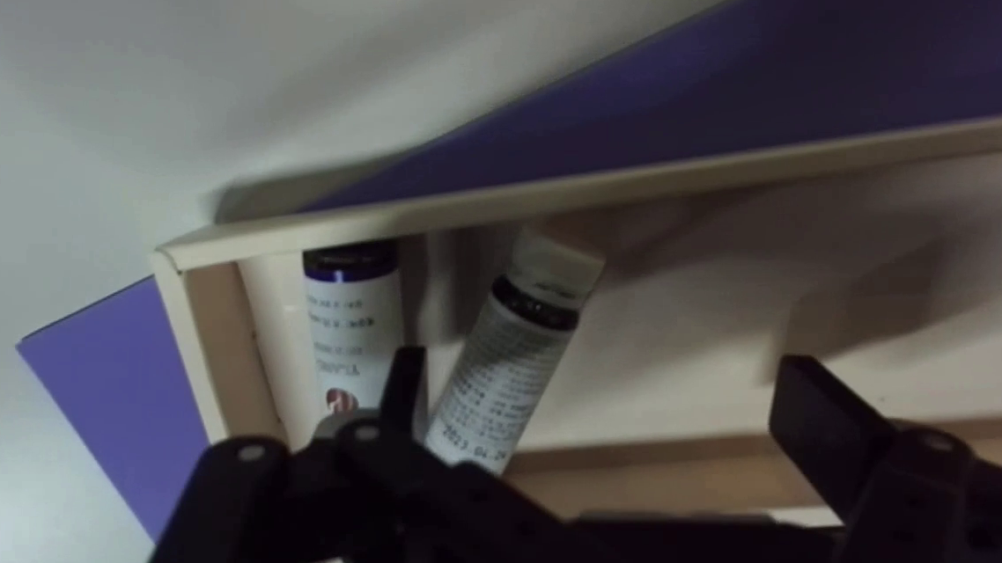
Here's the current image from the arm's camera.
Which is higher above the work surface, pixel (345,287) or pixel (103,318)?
pixel (345,287)

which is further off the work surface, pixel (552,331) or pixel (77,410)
pixel (552,331)

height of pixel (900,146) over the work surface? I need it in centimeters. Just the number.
2.4

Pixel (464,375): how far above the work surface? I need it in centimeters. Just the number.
2.4

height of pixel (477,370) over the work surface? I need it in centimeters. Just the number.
2.6

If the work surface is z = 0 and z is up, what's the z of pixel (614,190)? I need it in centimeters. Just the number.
2.6

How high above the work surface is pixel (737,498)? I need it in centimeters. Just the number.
2.0

